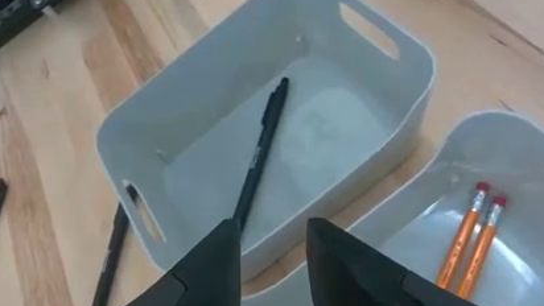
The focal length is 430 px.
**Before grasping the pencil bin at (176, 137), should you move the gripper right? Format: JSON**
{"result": false}

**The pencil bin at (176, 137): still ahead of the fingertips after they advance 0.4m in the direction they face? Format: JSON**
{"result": false}

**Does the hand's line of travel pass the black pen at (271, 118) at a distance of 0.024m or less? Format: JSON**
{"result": false}

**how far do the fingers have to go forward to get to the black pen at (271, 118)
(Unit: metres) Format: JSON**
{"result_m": 0.233}

